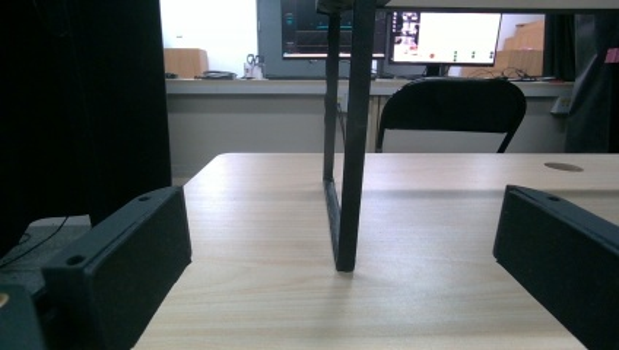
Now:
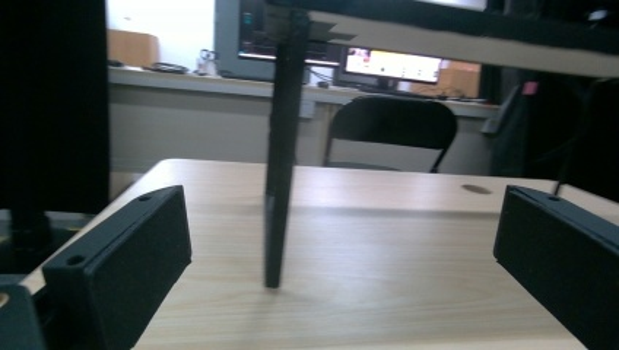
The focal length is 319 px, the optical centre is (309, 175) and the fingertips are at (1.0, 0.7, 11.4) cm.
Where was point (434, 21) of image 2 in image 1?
out of view
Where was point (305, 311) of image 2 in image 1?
[384, 295]
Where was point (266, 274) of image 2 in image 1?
[335, 258]
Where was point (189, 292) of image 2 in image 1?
[257, 276]
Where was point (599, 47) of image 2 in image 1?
out of view
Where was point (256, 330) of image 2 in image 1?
[331, 316]
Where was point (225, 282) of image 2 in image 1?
[293, 266]
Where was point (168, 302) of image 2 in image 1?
[236, 287]
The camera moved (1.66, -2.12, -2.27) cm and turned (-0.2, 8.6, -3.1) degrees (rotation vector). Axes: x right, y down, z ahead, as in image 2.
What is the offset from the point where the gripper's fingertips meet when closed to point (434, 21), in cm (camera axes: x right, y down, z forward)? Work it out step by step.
Match in image 1: out of view, so can't triangulate
Depth ≈ 20.5 cm
Right of the camera ≈ 8.1 cm
Down from the camera ≈ -10.1 cm
From the fingertips = (right, down, depth) - fingertips = (8.1, -10.1, 20.5) - (1.0, 0.7, 11.4) = (7.1, -10.8, 9.1) cm
Between the fingers? no
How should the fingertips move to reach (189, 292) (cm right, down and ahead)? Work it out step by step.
Match in image 1: (257, 276)
Lens distortion: small
Without the rotation = (257, 276) rotated by (0.2, -8.6, 3.1) degrees = (201, 274)
Shift in y = 274 - 292 = -18 px
Pixels from centre = 274 - 175 = 99 px
Depth = (focal length · move down - pixels from centre · move ahead) / shift = (319 · (-2.12) - 99 · (-2.27)) / (-18) = (-676.28 - (-224.73)) / (-18) = -451.55 / (-18) = 25.1 cm
Right of the camera = (x - centre x) · depth / focal length = (189 - 309) · 25.1 / 319 = -9.4 cm
Down from the camera = (y - centre y) · depth / focal length = (292 - 175) · 25.1 / 319 = 9.2 cm
From the fingertips = (right, down, depth) - fingertips = (-9.4, 9.2, 25.1) - (1.0, 0.7, 11.4) = (-10.4, 8.5, 13.7) cm
Between the fingers? no
